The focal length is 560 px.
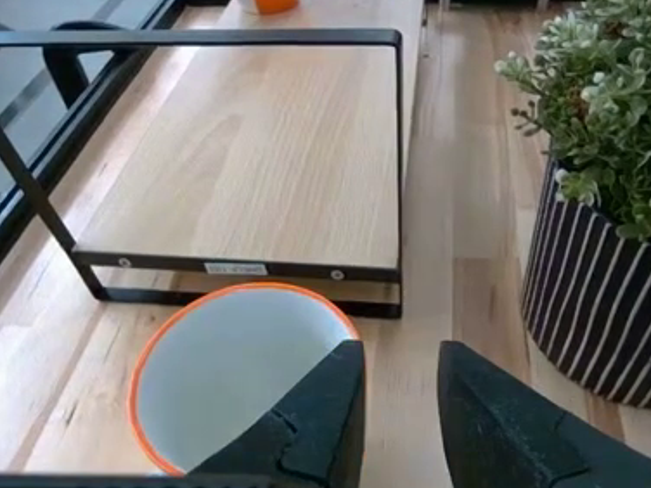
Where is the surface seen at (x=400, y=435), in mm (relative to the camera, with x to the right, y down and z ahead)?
(40, 101, 290)

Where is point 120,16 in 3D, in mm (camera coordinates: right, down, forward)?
(-1045, -1162, 2972)

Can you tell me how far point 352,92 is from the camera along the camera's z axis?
45.2cm

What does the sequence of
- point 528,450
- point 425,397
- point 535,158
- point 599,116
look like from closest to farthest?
point 528,450, point 599,116, point 425,397, point 535,158

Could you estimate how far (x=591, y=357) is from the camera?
27.6cm

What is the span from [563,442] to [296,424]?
0.032 meters

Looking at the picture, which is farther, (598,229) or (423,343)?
(423,343)

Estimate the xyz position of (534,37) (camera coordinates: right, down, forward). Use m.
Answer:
(0.217, -0.214, 0.578)

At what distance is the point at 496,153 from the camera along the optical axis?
44.8 cm

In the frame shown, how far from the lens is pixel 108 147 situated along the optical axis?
0.507m

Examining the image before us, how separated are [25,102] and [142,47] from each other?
249.7 cm

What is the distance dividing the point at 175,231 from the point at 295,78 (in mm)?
191

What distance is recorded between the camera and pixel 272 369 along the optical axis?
253 millimetres

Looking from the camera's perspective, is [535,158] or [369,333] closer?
[369,333]

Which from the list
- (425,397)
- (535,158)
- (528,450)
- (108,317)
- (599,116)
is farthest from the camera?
(535,158)

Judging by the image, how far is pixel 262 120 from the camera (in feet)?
1.422

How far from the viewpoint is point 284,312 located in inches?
9.24

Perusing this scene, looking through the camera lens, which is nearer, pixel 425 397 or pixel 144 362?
pixel 144 362

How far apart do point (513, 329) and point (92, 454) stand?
0.810 ft

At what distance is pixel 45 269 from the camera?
408mm

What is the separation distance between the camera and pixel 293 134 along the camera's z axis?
41.6cm

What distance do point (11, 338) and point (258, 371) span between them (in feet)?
0.671

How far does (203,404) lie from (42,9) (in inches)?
137.49
